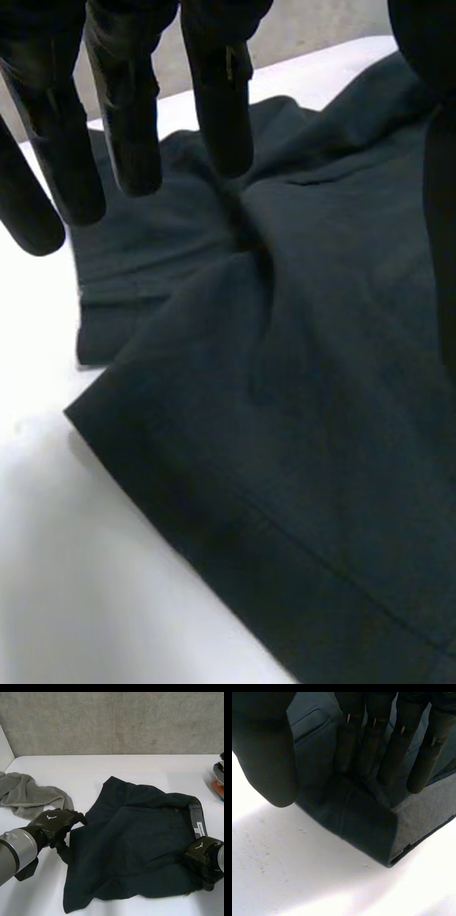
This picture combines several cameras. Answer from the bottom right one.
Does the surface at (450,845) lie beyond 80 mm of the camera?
Yes
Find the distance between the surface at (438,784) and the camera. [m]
The surface at (438,784) sits about 0.183 m away.
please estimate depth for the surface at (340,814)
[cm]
16.0 cm or so.
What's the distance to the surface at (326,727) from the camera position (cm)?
It's 16.3 cm away.
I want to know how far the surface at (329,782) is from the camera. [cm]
16.7 cm from the camera.
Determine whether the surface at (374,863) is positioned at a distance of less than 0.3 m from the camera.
Yes
